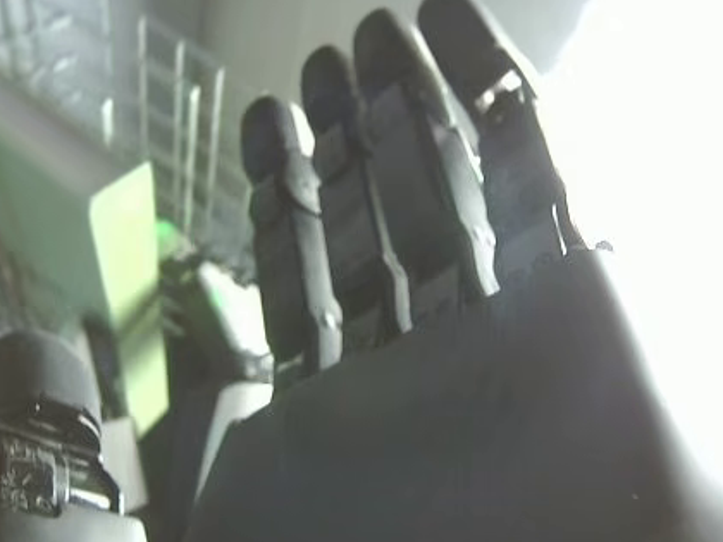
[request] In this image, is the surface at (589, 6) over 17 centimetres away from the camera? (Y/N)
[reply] Y.
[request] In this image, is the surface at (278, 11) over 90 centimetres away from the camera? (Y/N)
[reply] N.
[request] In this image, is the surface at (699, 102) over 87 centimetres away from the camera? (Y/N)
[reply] N.
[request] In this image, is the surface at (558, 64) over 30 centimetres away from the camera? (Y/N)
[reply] Y.
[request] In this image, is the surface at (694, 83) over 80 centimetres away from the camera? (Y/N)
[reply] N.
